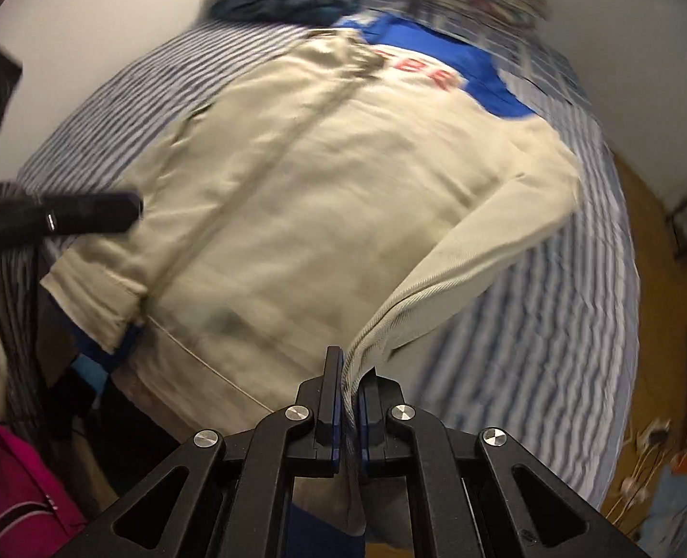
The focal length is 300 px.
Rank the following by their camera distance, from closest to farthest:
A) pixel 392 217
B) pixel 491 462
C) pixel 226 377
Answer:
pixel 491 462 < pixel 226 377 < pixel 392 217

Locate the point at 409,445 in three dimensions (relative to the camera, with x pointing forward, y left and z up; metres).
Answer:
(0.074, -0.018, -0.047)

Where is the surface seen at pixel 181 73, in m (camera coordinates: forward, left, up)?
(0.360, 0.272, 0.345)

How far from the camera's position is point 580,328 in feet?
0.81

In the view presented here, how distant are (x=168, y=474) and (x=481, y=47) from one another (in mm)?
915

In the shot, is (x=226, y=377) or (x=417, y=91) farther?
(x=417, y=91)

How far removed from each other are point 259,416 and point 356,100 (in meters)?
0.35

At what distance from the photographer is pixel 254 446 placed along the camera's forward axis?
0.225 ft

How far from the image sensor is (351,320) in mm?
224

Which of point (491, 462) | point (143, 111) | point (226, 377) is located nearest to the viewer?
point (491, 462)

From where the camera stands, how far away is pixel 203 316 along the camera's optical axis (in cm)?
21.3

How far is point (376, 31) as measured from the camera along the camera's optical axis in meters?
0.42

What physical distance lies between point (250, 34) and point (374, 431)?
669 mm

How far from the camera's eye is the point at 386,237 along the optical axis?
249 millimetres

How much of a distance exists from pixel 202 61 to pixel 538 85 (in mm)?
739

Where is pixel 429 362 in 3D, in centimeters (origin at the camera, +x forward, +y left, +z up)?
(22.0, -6.7, -6.5)

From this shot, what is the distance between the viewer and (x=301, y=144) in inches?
11.34

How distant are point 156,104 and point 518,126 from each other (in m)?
0.52

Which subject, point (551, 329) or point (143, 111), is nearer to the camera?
point (551, 329)

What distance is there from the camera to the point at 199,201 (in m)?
0.25

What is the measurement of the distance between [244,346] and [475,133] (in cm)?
34.4

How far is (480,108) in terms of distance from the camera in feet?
1.14

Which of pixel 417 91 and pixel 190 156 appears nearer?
pixel 190 156
